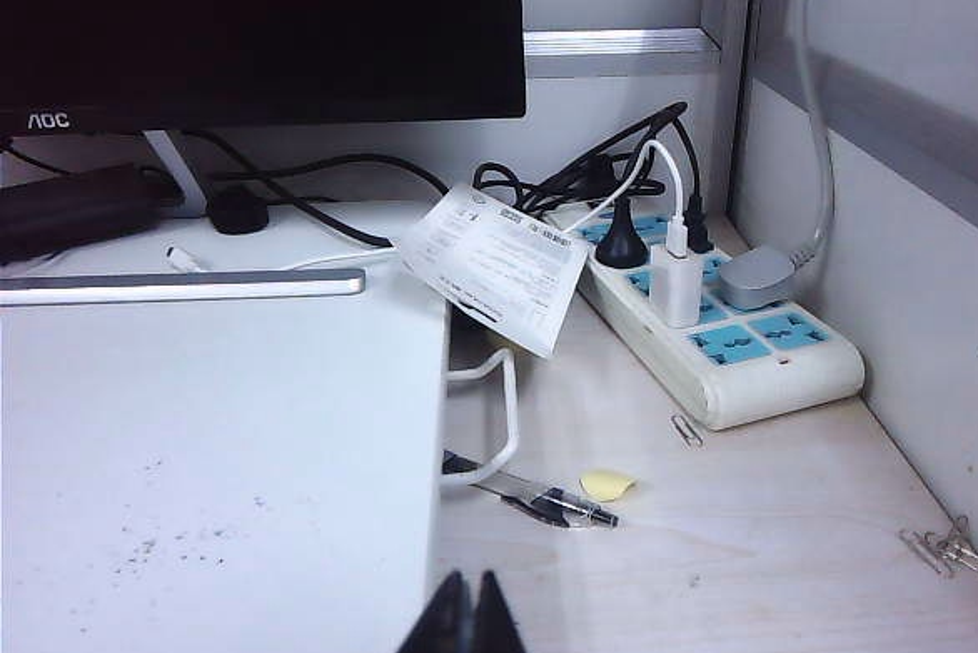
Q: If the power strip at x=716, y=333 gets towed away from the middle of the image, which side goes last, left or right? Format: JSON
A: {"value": "left"}
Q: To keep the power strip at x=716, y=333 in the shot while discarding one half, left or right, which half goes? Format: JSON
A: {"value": "left"}
